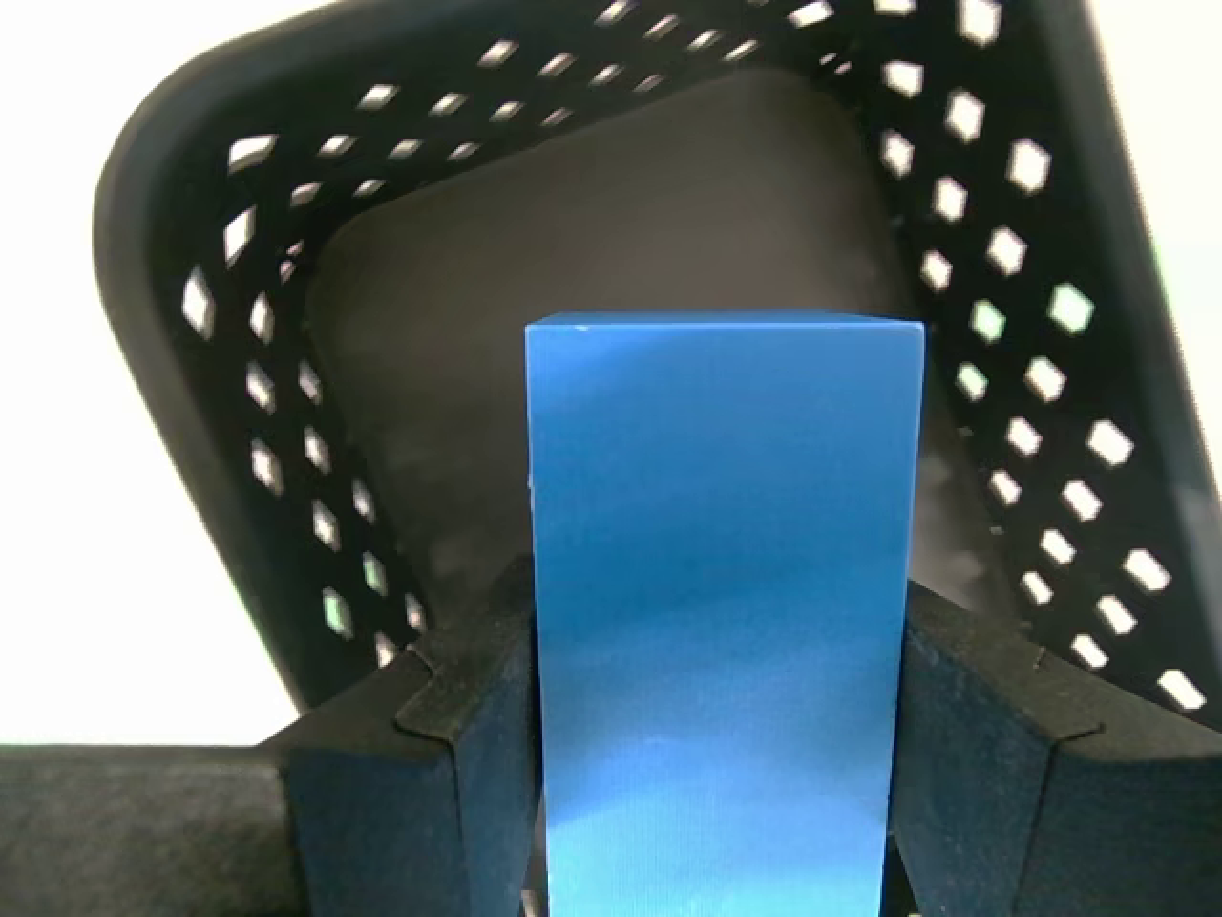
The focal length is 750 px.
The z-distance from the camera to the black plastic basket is 5.7 inches.
